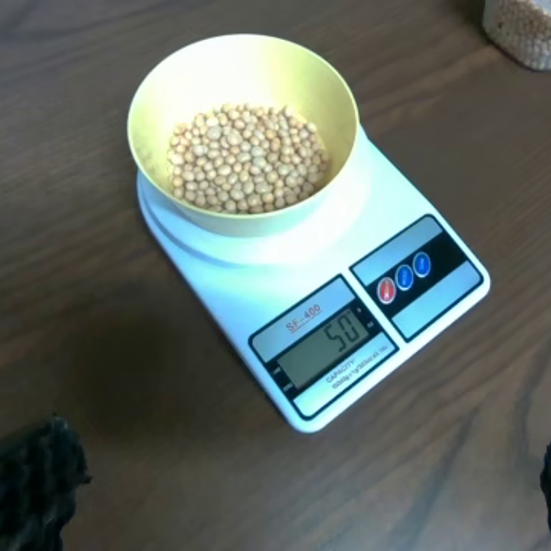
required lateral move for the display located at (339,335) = Right.
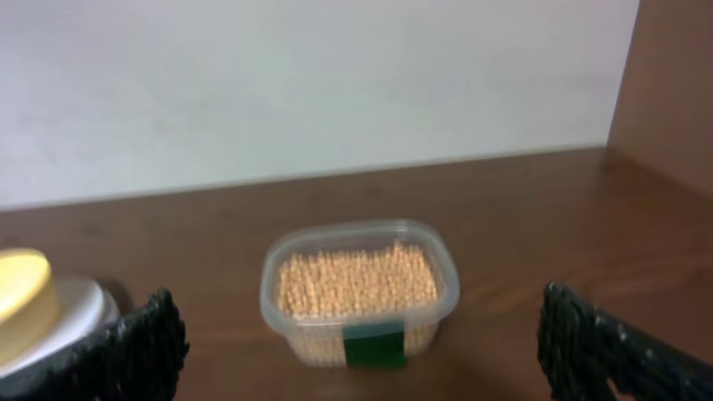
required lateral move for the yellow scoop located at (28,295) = Left.
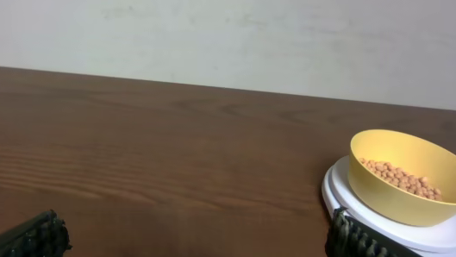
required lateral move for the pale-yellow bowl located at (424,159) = Right.
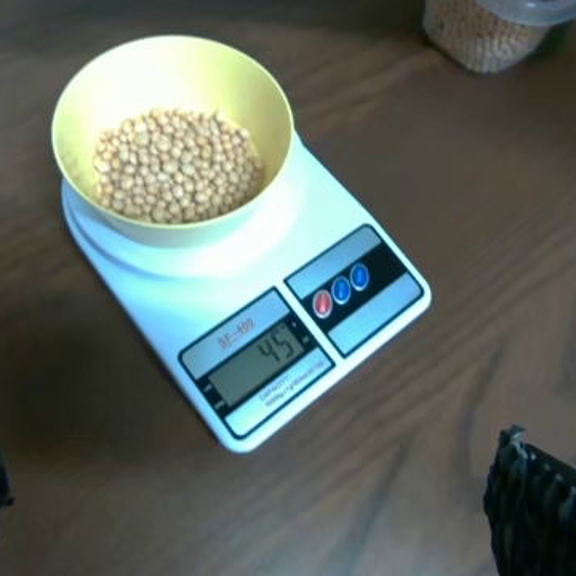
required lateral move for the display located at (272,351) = Right.
